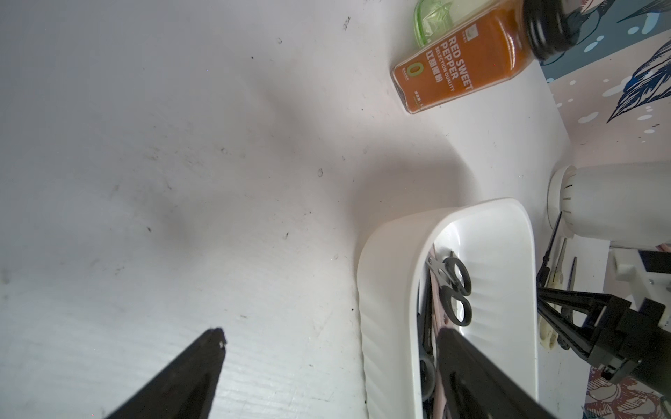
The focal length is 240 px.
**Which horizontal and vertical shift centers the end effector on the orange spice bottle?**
11 cm to the right, 11 cm up

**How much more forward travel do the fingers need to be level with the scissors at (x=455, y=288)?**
11 cm

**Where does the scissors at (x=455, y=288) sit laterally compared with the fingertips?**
12 cm to the right

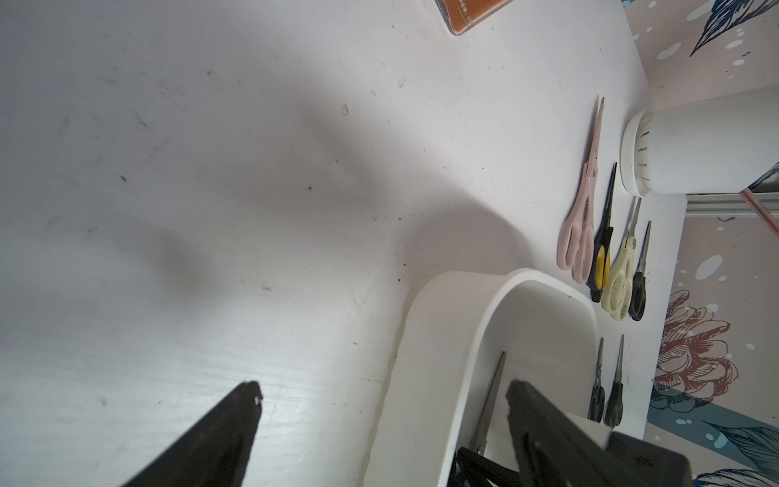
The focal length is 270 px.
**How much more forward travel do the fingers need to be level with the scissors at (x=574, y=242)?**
22 cm

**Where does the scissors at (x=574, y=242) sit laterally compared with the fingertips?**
22 cm to the right

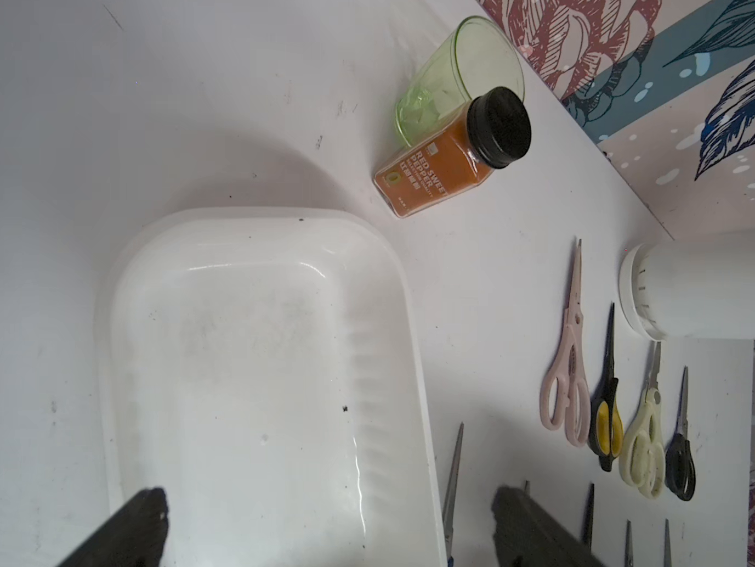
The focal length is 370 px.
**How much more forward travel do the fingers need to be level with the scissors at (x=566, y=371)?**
25 cm

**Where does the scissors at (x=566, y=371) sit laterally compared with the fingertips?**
25 cm to the right

